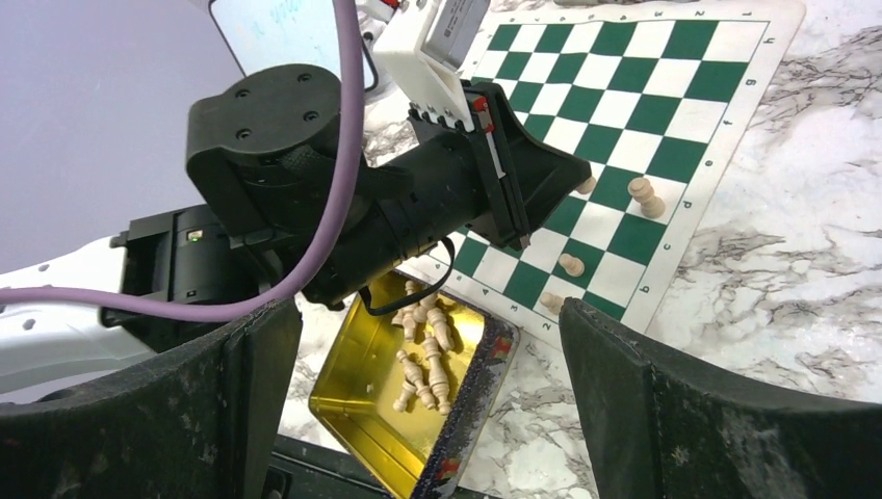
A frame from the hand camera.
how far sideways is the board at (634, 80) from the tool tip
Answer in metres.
0.184 metres to the right, approximately.
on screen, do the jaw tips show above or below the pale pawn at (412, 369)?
In the frame, the jaw tips are above the pale pawn at (412, 369).
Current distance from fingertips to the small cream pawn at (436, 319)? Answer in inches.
11.8 inches from the fingertips.
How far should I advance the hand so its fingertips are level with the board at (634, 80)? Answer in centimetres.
It's 31.0 centimetres.
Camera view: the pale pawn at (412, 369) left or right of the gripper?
Looks like left.
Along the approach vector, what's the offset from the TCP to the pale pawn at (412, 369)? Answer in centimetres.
11.6 centimetres forward.
